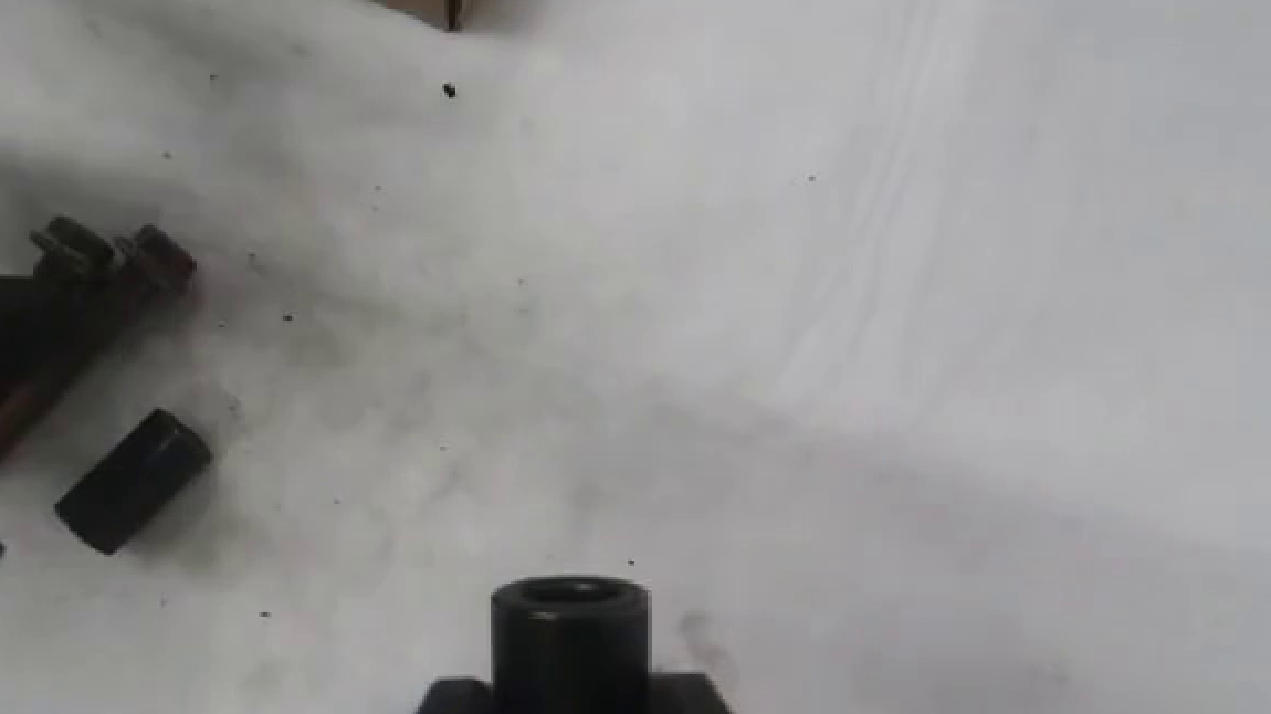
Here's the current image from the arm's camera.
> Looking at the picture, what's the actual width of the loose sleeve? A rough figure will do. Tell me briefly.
Best guess: 0.02 meters.
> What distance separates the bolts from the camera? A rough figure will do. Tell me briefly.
It's roughly 0.26 meters from the lens.
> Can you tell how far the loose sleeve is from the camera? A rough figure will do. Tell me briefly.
That's 0.26 meters.
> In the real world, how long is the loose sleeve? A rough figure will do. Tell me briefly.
Probably 0.04 meters.
